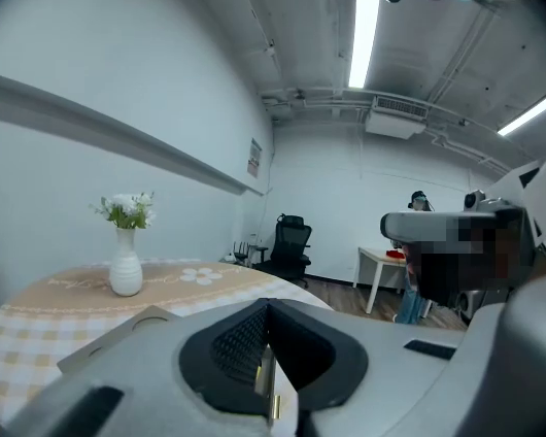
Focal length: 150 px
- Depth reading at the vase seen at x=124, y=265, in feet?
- 1.0 ft
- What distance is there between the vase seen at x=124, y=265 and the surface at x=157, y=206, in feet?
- 3.0 ft
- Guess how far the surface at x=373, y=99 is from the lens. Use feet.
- 5.9 ft
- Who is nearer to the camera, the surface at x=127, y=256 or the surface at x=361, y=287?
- The surface at x=127, y=256
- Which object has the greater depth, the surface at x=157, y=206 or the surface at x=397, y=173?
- The surface at x=397, y=173
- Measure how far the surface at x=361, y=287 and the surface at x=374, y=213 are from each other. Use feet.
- 4.3 ft
